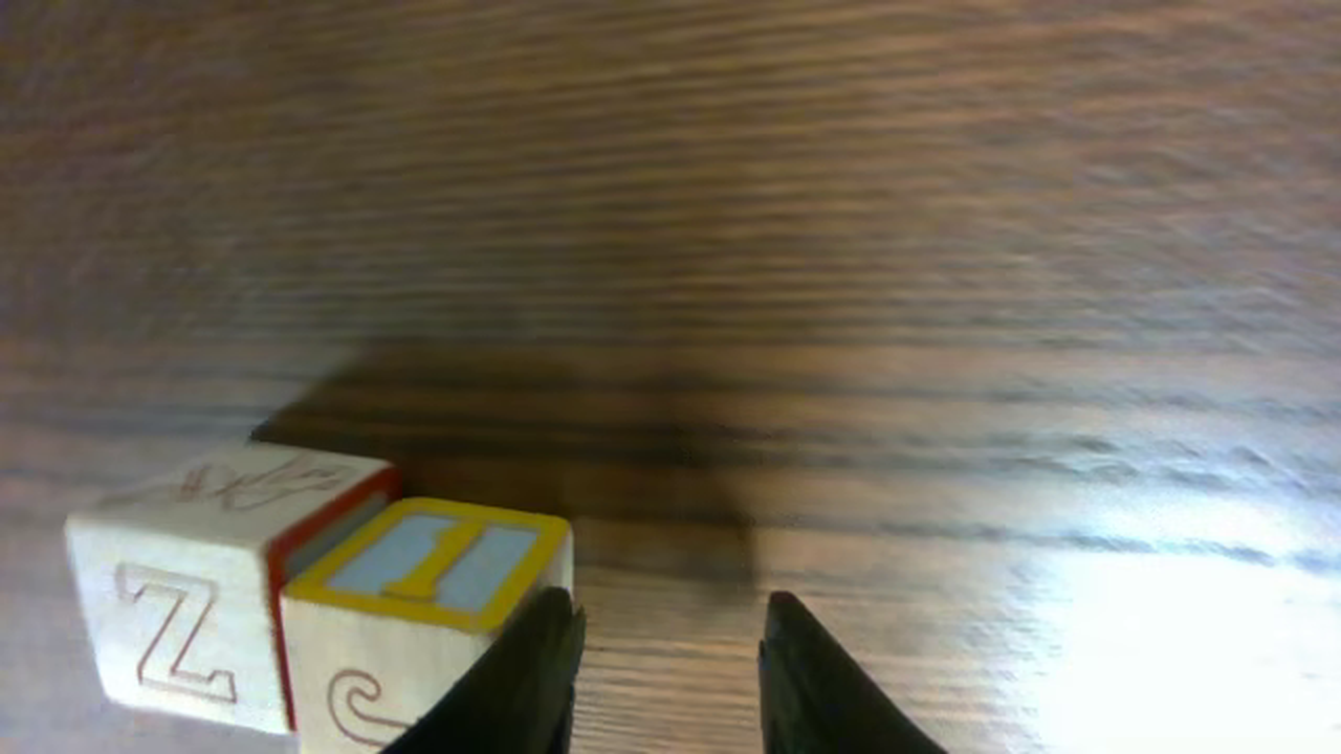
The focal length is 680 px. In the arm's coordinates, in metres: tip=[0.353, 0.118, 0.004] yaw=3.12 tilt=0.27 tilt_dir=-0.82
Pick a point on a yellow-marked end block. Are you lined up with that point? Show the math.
Yellow-marked end block: pixel (399, 608)
Going straight down, the gripper lands at: (679, 577)
Gap right in the image: about -0.030 m
Gap up in the image: about 0.008 m, after correcting for the viewing angle (in raw pixels, the point is below the landing spot)
Image right, in the arm's axes = (cos(yaw), sin(yaw)) = (cos(3.12), sin(3.12)) = (-1.000, 0.022)
Image up, in the arm's axes = (-sin(yaw), cos(yaw)) = (-0.022, -1.000)
Move = gap right * image right + gap up * image up = -0.030 * (-1.000, 0.022) + 0.008 * (-0.022, -1.000) = (0.030, -0.009) m
New position = tip + move = (0.353, 0.118) + (0.030, -0.009) = (0.383, 0.109) m
Length of the move = sqrt(0.030^2 + (-0.009)^2) = 0.031 m
Lined up (within 0.02 m)? 0.031 >= 0.02, so no
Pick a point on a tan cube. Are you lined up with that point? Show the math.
Tan cube: pixel (189, 547)
Going straight down, the gripper lands at: (679, 577)
Gap right in the image: about -0.058 m
Gap up in the image: about 0.014 m
Image right, in the arm's axes = (cos(yaw), sin(yaw)) = (cos(3.12), sin(3.12)) = (-1.000, 0.022)
Image up, in the arm's axes = (-sin(yaw), cos(yaw)) = (-0.022, -1.000)
Move = gap right * image right + gap up * image up = -0.058 * (-1.000, 0.022) + 0.014 * (-0.022, -1.000) = (0.058, -0.015) m
New position = tip + move = (0.353, 0.118) + (0.058, -0.015) = (0.411, 0.103) m
Length of the move = sqrt(0.058^2 + (-0.015)^2) = 0.060 m
Lined up (within 0.02 m)? 0.060 >= 0.02, so no
